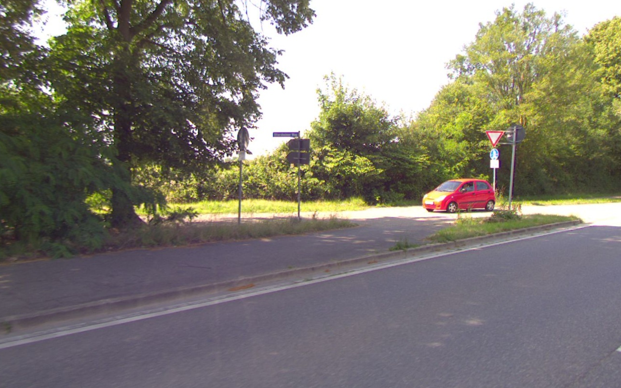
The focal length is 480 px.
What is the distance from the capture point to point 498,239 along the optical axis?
12324 millimetres

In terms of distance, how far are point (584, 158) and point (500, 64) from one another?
16.0 meters

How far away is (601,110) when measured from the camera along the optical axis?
1766 inches

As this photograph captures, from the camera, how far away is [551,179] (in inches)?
1554

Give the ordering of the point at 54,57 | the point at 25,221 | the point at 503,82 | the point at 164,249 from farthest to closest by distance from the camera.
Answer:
the point at 503,82, the point at 54,57, the point at 164,249, the point at 25,221

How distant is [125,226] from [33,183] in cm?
255

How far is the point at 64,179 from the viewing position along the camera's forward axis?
821cm

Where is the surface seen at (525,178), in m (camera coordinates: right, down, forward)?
(15.11, -1.11, 36.20)

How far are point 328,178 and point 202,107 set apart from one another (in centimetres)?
1513

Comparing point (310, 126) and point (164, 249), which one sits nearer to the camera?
point (164, 249)

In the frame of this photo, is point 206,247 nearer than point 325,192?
Yes

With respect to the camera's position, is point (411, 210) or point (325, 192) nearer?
point (411, 210)

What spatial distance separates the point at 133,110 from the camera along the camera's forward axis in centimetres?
1034

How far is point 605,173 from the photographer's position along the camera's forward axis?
47131 mm

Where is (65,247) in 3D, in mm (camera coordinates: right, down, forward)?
(-4014, 857, 7485)

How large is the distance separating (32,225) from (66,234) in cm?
62

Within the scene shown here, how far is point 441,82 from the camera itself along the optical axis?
121ft

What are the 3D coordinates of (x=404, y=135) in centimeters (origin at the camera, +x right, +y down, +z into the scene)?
(591, -365, 3147)

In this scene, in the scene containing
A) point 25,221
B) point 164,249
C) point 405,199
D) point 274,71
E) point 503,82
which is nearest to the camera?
point 25,221

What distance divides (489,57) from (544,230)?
74.1 ft

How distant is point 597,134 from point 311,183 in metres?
30.9

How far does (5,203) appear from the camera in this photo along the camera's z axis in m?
7.19

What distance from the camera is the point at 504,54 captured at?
33308 mm
